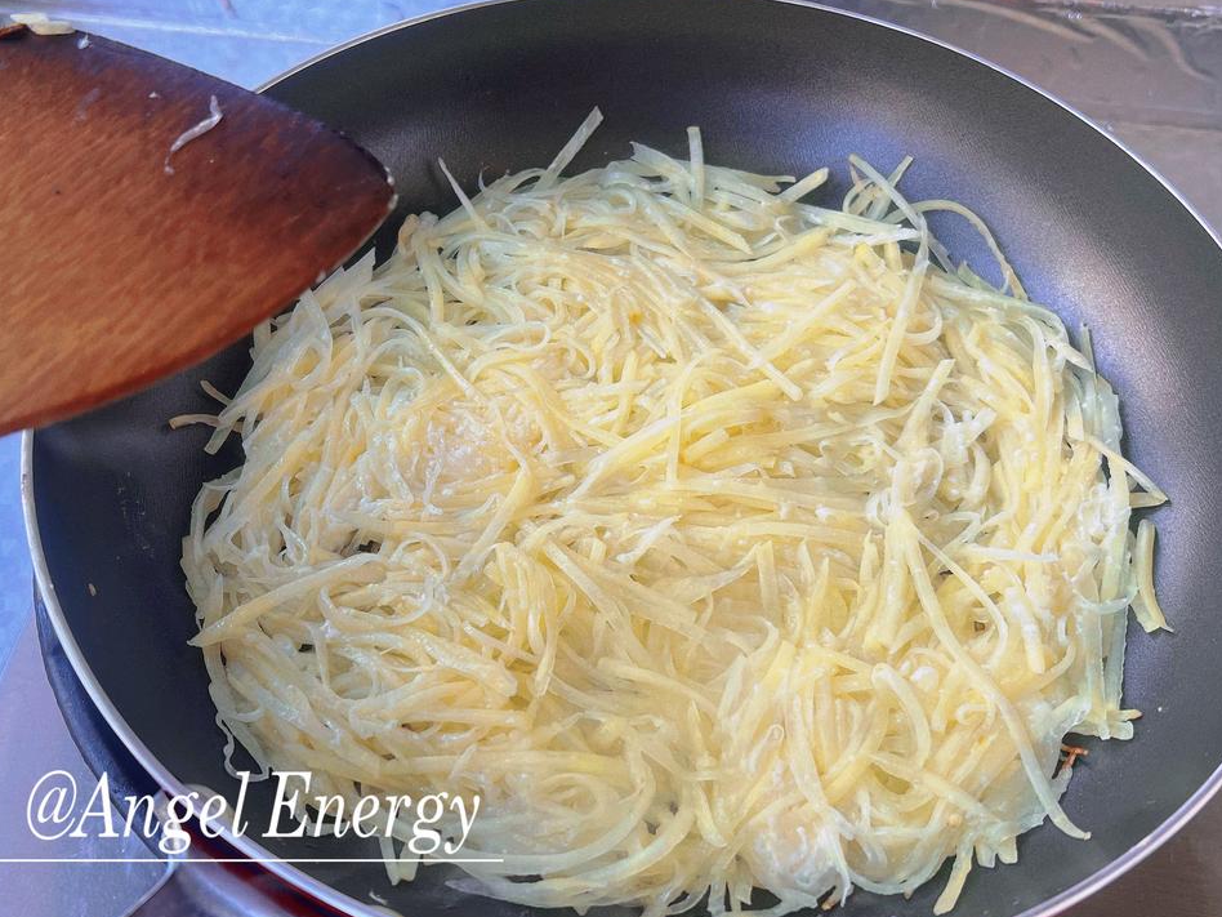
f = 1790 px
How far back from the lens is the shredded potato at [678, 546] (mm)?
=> Its depth is about 372 millimetres.
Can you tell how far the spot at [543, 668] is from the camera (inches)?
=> Roughly 13.9 inches from the viewpoint.
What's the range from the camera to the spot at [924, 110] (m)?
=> Maybe 0.436 metres.
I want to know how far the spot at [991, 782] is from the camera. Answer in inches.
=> I'd say 13.7 inches.
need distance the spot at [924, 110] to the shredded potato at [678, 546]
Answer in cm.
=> About 13.9 centimetres apart.
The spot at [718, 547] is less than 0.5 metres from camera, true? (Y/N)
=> Y.
